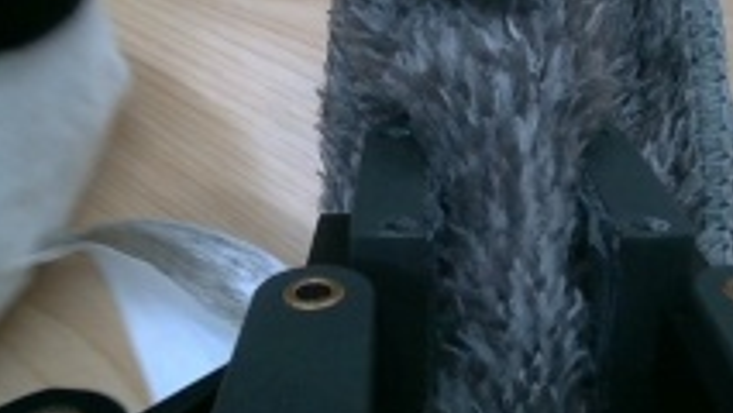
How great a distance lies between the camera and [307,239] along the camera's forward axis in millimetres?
188

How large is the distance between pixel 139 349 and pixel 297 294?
0.406 feet

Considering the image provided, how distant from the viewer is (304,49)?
20.8cm

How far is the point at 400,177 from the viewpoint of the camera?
0.280 ft

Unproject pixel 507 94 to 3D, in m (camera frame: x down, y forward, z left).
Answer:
(-0.013, 0.085, -0.016)

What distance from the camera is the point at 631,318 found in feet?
0.248

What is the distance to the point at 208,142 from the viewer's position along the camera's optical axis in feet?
0.667

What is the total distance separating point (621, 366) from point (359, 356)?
0.101 ft

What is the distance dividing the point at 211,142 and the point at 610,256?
145 millimetres

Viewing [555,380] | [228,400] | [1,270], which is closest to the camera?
[228,400]

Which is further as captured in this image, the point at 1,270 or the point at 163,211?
the point at 163,211

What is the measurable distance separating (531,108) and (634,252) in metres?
0.021

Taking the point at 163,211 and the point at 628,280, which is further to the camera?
the point at 163,211

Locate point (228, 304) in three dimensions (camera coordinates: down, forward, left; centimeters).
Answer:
(2.3, 18.3, 3.2)

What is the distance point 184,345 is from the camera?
183 mm

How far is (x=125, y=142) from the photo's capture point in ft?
0.682

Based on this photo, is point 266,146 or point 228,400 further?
point 266,146

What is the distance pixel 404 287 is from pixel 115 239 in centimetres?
13.1

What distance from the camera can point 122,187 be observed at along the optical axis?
203 mm

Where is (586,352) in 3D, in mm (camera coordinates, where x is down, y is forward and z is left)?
(16, 80, -24)

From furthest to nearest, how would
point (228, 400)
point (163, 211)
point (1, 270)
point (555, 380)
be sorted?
point (163, 211), point (1, 270), point (555, 380), point (228, 400)

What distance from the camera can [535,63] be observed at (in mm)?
86
